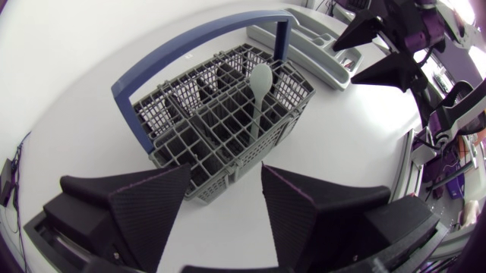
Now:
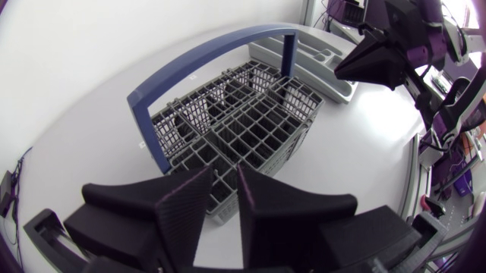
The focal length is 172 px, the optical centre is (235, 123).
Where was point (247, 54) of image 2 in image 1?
[244, 34]
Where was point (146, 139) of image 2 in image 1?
[129, 125]
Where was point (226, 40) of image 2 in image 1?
[209, 27]
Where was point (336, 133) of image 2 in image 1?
[328, 120]
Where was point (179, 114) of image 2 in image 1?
[168, 96]
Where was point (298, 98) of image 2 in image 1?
[288, 85]
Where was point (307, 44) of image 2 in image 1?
[307, 27]
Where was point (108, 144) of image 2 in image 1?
[102, 125]
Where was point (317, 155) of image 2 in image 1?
[306, 141]
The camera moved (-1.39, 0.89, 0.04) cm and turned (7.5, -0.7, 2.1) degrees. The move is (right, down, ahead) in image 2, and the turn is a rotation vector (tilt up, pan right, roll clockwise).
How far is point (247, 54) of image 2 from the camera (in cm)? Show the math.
In image 1: (244, 34)
Lens distortion: too large to triangulate
Estimated depth ≈ 54.3 cm
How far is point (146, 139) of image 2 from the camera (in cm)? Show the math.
In image 1: (129, 125)
Lens distortion: too large to triangulate
Estimated depth ≈ 11.8 cm
